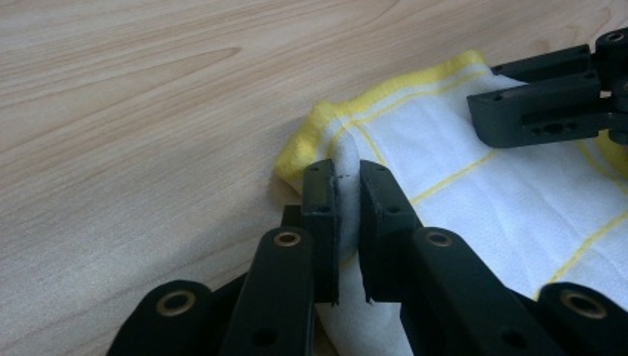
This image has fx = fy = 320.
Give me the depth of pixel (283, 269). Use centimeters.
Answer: Roughly 6.1 cm.
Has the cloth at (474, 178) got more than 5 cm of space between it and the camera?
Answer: Yes
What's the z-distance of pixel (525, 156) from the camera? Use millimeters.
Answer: 123 mm, roughly.
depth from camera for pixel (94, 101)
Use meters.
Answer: I'd say 0.109 m.
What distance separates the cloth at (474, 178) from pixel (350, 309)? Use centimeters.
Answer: 6.3 cm
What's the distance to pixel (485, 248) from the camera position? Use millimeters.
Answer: Looks like 97 mm.
